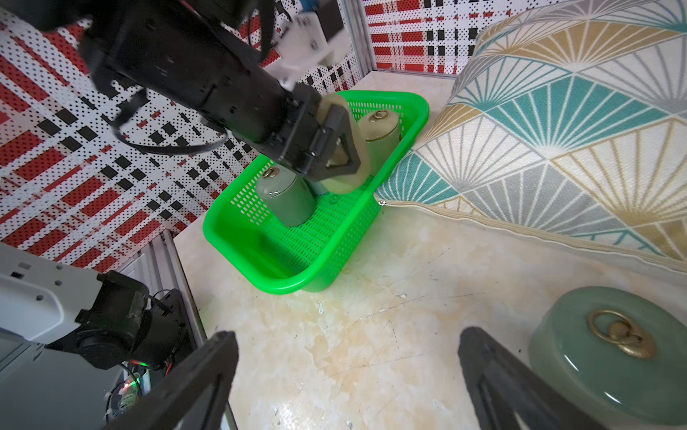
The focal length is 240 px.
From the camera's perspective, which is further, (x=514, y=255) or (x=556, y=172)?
(x=514, y=255)

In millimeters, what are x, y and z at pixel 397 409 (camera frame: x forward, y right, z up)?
(252, 56, -194)

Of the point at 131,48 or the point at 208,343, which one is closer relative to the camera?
the point at 208,343

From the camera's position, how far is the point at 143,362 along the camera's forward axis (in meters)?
0.332

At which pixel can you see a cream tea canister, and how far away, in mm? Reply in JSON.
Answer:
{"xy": [348, 182], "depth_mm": 289}

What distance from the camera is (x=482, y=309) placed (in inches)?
11.04

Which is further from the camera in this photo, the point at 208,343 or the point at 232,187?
the point at 232,187

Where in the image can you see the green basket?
(297, 275)

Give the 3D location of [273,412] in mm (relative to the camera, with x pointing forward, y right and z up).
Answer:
(287, -85, -225)

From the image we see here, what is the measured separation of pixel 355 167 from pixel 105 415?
481mm

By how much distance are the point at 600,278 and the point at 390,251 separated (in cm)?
23.3

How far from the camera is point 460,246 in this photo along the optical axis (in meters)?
0.333

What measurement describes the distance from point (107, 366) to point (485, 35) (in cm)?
72.9

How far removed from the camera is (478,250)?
1.056ft

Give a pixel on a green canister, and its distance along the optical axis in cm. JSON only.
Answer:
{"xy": [609, 357], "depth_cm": 16.0}

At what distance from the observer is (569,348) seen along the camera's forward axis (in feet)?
0.564

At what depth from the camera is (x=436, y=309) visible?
0.972 feet

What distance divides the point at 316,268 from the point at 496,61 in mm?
301

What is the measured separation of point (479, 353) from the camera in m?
0.080

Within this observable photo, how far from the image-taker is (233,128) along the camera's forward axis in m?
0.198
